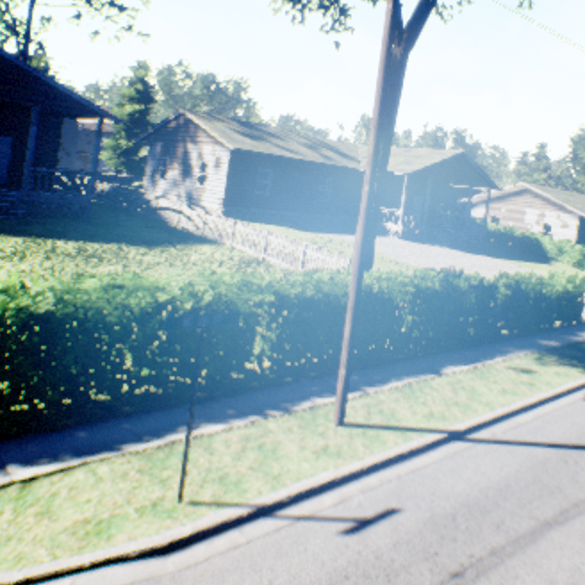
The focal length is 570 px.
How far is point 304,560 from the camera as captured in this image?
22.9 ft

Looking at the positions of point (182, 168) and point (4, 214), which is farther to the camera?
point (182, 168)

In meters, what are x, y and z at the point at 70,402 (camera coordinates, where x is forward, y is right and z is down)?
(9.90, -3.25, 1.54)

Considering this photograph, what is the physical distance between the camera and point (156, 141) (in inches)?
1584

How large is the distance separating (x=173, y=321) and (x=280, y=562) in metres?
2.87

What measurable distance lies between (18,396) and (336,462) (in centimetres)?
460

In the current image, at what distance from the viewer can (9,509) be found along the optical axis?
7.52 meters

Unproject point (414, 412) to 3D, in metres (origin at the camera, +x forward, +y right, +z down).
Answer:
(11.05, 2.36, 2.19)

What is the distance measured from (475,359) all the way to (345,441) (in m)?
6.63

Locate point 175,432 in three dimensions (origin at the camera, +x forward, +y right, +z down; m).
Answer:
(9.66, -1.66, 2.01)

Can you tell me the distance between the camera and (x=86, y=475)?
8.30 m

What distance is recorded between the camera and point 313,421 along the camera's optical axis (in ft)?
34.0

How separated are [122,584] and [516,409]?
8054 millimetres

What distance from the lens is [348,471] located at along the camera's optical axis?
8.73 m

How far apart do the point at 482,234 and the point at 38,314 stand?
38302 mm

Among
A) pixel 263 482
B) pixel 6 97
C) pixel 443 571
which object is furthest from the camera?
pixel 6 97

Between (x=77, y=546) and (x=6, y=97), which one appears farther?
(x=6, y=97)

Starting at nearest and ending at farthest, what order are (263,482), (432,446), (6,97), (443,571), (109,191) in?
(443,571) → (263,482) → (432,446) → (6,97) → (109,191)

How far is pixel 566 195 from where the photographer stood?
47.5 metres

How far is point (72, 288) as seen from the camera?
30.9 feet

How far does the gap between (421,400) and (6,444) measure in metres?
6.93

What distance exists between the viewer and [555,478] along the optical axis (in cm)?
906

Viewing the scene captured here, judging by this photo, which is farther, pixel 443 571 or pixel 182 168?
pixel 182 168
